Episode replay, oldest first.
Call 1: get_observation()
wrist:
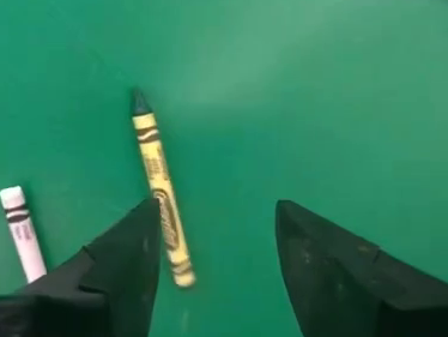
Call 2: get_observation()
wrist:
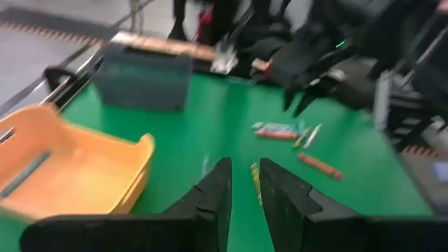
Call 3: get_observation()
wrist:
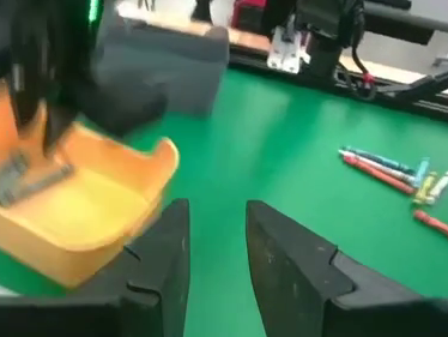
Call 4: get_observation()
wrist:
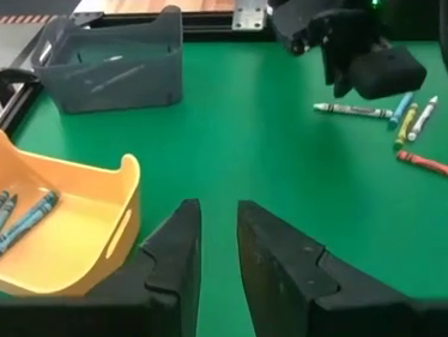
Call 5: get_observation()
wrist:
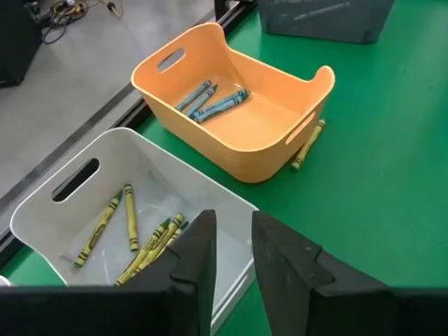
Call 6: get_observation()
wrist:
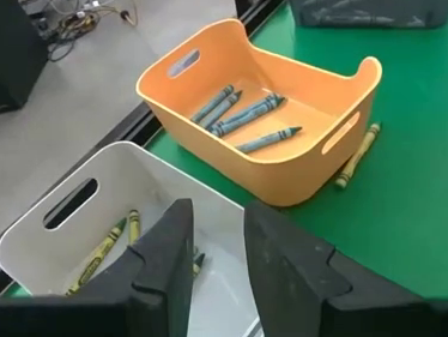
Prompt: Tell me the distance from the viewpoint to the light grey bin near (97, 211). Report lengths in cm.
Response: 35 cm.

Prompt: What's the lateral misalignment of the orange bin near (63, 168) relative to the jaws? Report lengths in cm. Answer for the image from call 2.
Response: 26 cm left.

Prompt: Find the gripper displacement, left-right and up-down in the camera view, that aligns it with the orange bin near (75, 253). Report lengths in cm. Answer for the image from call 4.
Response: 12 cm left; 17 cm down.

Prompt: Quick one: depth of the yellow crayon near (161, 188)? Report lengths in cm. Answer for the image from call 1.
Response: 16 cm.

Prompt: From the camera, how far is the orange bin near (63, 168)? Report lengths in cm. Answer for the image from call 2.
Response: 35 cm.

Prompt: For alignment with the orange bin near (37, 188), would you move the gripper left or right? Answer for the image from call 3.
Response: Left.

